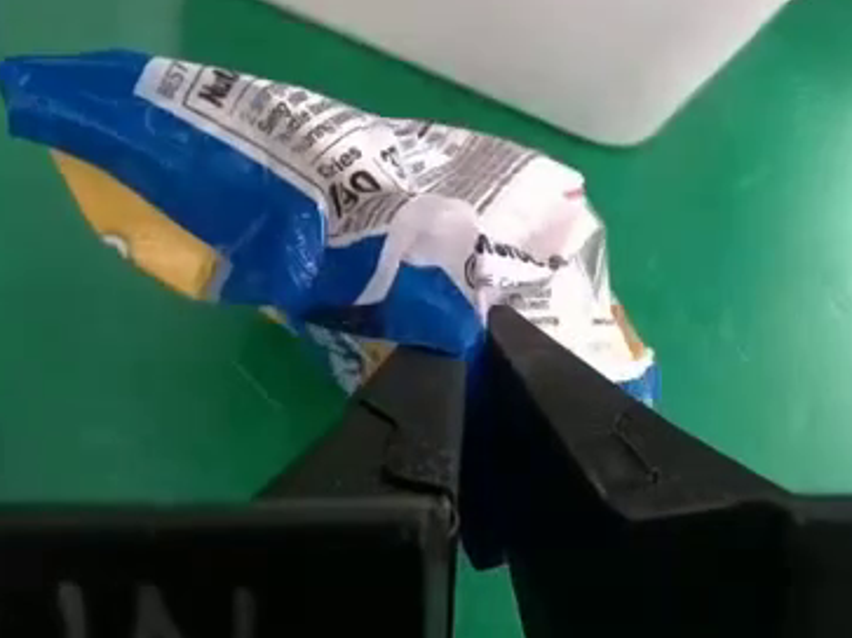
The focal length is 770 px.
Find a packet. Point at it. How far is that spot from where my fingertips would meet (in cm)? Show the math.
Where the fingertips would meet: pixel (488, 349), depth ≈ 10.9 cm
Packet: pixel (362, 221), depth ≈ 10.6 cm
Ahead = object depth - fingertip depth = 10.6 - 10.9 = -0.3 cm
Right of the fingertips ≈ -1.8 cm
Down from the fingertips ≈ -1.8 cm
Total distance = √(ahead² + right² + down²) = √((-0.3)² + (-1.8)² + (-1.8)²) = 2.6 cm
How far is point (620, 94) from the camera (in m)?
0.23
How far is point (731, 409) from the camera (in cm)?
21.1
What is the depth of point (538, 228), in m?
0.11
